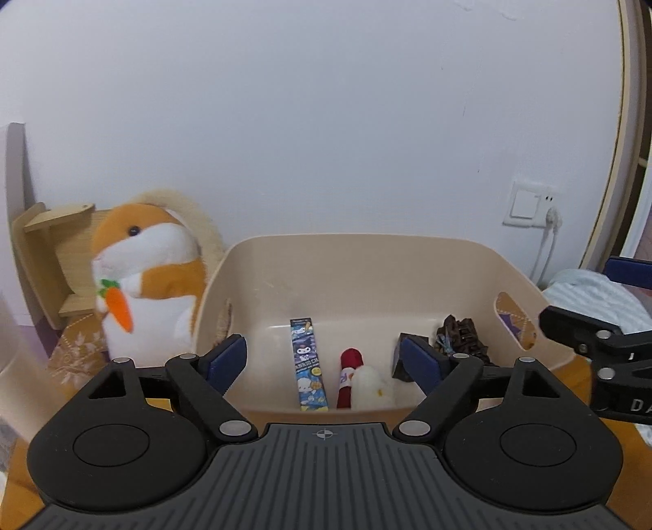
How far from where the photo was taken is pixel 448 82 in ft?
1.14

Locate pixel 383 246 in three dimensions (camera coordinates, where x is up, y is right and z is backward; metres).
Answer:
(0.023, 0.063, -0.331)

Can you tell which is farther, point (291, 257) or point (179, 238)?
point (291, 257)

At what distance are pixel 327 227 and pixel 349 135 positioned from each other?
0.441ft

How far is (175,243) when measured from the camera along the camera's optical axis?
0.25 metres

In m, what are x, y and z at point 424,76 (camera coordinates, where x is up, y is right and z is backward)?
(0.258, 0.134, -0.339)

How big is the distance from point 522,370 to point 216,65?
394 mm

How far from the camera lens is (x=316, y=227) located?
428 millimetres

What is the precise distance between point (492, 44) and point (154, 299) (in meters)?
0.55

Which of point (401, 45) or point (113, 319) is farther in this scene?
point (401, 45)

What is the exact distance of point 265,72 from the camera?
305 millimetres

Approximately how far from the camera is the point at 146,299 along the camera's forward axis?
23.0 centimetres

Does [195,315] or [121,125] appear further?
[121,125]

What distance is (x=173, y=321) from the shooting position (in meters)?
0.24

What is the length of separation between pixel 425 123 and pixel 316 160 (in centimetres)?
16.4

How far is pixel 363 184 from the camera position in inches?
16.07

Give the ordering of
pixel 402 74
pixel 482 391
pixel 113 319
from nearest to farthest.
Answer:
pixel 482 391 < pixel 113 319 < pixel 402 74

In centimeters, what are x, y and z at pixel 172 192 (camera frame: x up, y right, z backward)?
(7.4, -15.3, -27.1)

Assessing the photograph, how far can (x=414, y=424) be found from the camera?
61mm

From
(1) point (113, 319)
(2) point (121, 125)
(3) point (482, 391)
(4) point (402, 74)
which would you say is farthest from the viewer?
(4) point (402, 74)

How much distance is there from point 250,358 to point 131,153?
30.0 centimetres

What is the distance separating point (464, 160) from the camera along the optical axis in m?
0.41

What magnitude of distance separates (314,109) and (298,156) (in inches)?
2.56
